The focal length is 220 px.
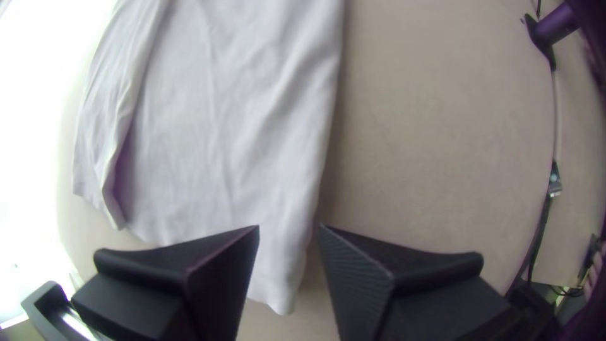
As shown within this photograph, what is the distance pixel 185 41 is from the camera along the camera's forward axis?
0.524ft

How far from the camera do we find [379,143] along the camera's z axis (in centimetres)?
12.5

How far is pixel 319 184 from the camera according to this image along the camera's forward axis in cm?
13.4

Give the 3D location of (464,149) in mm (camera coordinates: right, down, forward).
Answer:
(118, -16, 109)

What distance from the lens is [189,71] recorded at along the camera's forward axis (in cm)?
15.9

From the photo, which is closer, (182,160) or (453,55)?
(453,55)

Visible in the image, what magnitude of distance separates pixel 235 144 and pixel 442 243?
16.1 cm

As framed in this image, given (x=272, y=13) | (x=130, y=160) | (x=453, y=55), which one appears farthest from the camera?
(x=130, y=160)

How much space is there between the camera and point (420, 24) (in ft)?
0.358

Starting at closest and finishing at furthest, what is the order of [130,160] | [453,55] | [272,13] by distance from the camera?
[453,55], [272,13], [130,160]

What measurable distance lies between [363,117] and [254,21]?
0.115 m

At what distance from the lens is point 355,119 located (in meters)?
0.128

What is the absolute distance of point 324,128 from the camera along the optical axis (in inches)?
5.24

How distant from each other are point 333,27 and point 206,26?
0.114m

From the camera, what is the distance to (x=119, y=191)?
191 mm

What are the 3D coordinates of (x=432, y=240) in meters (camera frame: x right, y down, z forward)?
(0.097, 0.044, 0.118)

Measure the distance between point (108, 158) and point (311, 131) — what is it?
0.682 feet

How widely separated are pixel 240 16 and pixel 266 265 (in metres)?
0.197

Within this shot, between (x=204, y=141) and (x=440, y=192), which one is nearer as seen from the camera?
(x=440, y=192)

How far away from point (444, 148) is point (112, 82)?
1.151 ft

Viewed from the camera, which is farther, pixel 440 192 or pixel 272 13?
pixel 272 13

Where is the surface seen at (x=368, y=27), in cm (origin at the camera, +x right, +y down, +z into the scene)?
(5.7, -10.4, 12.0)

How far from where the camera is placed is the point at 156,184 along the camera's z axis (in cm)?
17.3
